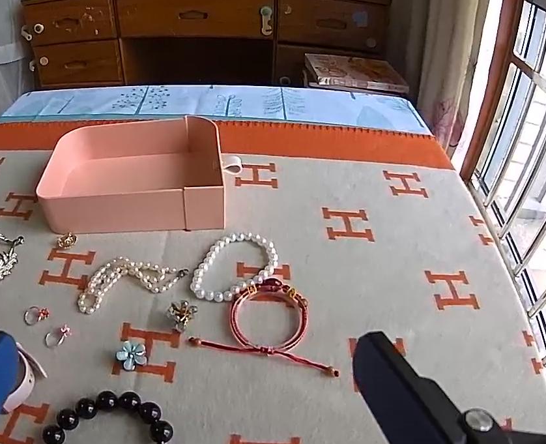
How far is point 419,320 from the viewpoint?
30.9cm

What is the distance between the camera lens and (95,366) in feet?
0.825

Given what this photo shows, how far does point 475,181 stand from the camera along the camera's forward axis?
3.440ft

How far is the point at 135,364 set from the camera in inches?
10.08

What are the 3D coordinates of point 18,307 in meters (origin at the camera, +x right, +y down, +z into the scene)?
(-0.207, 0.073, 0.275)

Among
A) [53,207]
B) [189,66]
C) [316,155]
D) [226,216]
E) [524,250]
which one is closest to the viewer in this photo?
[53,207]

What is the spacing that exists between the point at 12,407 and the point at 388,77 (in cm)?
100.0

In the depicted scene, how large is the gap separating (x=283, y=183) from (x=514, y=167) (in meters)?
0.769

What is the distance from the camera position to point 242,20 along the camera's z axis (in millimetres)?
1065

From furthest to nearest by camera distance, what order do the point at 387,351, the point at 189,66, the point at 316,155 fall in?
the point at 189,66 → the point at 316,155 → the point at 387,351

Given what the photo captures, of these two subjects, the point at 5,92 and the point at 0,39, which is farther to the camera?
the point at 5,92

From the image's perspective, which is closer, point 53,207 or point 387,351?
point 387,351

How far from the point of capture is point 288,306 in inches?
12.18

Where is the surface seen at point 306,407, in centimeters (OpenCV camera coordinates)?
(2.7, 12.4, 25.0)

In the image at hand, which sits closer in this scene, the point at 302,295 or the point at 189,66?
the point at 302,295

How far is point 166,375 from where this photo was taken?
25.5cm

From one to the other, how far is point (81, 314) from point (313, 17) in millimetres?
1058

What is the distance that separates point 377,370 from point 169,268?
254 millimetres

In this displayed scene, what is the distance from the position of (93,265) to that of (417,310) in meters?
0.280

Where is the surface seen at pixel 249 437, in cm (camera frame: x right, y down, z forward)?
(-0.9, 13.8, 23.1)

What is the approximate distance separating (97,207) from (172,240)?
74mm

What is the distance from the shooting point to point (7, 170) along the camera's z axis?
0.408 meters

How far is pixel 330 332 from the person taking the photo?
0.970ft
